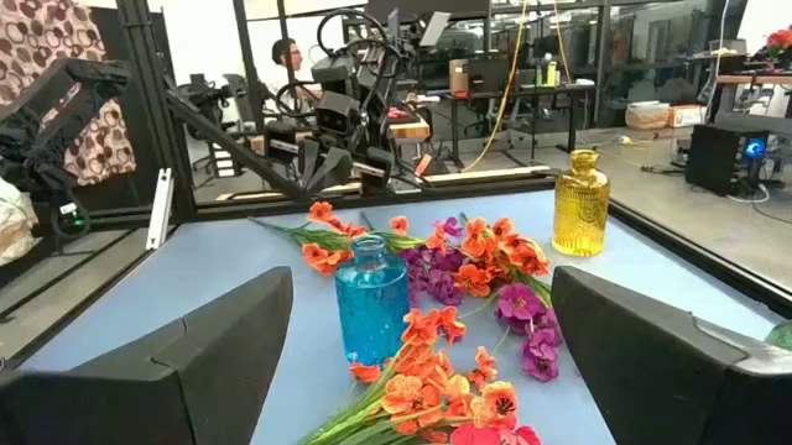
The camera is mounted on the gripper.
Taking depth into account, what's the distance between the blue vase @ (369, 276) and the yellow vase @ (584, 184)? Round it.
About 0.31 meters
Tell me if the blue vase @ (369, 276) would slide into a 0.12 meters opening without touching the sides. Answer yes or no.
Yes
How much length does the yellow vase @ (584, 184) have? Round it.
About 0.13 meters
